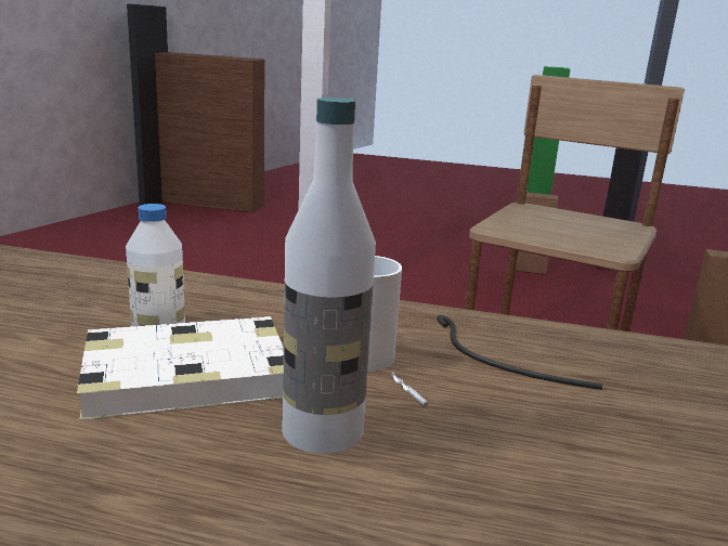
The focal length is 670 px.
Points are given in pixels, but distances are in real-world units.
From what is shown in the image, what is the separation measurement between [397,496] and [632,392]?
325 millimetres

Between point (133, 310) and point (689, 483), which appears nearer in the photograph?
point (689, 483)

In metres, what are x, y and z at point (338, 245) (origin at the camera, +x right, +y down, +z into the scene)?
(-0.020, -0.022, 0.526)

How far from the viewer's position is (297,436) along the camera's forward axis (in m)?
0.59

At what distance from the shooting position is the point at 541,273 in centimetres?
286.4

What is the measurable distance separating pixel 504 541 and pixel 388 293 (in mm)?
287

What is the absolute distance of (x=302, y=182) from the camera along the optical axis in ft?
6.78

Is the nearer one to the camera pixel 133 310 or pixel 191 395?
pixel 191 395

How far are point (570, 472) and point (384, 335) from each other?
23.9cm

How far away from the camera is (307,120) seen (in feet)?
6.56

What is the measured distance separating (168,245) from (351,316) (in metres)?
0.30

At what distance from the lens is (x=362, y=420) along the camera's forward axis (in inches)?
23.92

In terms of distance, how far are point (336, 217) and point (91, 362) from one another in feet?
1.03

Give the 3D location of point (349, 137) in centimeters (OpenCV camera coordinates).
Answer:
(-1.2, -10.7, 52.2)

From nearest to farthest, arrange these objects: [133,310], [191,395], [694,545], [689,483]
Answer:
[694,545] < [689,483] < [191,395] < [133,310]

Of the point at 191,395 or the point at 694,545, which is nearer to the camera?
the point at 694,545

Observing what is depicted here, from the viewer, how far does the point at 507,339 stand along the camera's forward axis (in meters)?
0.83

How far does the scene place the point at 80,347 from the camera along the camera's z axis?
2.463 ft

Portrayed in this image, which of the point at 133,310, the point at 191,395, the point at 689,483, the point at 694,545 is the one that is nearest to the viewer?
the point at 694,545

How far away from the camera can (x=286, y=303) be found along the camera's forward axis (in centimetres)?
56.4

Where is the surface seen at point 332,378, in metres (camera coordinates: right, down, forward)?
(-0.027, 0.089, 0.564)

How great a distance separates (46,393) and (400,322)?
16.46 inches

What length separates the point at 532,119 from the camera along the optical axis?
6.587 feet
